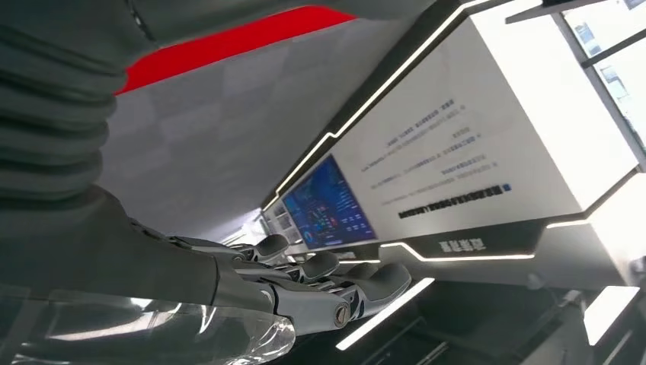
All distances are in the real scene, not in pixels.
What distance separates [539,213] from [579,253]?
1.381 feet

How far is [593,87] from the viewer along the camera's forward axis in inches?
118.96

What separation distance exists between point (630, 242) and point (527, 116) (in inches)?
50.30

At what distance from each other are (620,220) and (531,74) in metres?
1.383

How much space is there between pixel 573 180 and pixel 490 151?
67.2 centimetres

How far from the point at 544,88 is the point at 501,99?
40.5cm

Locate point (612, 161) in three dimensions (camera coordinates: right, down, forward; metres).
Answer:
(2.546, -0.223, 2.836)

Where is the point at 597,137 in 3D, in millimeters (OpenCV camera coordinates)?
(2431, -440, 2856)

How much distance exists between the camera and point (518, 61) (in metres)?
2.758

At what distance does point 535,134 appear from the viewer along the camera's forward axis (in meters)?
2.646

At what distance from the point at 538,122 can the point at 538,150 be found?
0.229 metres

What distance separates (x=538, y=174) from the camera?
273.3cm

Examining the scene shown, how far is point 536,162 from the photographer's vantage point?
8.892 ft

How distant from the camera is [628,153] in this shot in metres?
2.938

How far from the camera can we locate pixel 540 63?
2.851 metres

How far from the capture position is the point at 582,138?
2.785m

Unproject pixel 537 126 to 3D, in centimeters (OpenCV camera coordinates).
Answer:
(174.7, -49.1, 263.0)

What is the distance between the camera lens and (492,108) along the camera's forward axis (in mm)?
2837
